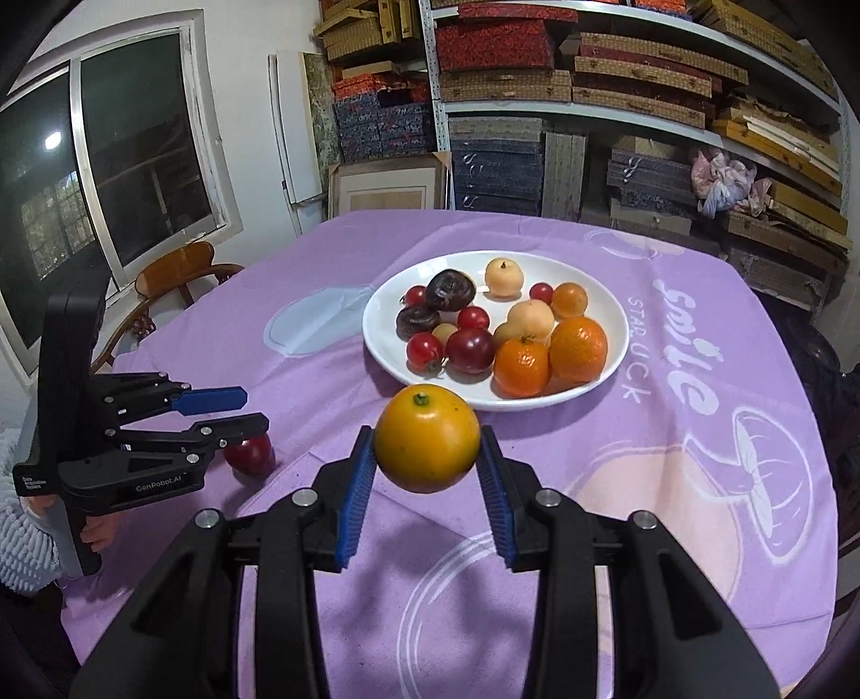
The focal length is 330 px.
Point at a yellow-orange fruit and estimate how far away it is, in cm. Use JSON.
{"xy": [426, 445], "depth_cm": 9.8}
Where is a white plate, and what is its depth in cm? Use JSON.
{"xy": [377, 344], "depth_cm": 29.1}
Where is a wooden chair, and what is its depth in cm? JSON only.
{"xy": [177, 275], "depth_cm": 86.2}
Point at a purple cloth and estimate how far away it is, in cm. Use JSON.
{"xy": [699, 430], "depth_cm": 20.3}
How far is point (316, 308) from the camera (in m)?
0.42
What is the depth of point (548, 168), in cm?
111.8
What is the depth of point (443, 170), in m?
1.23
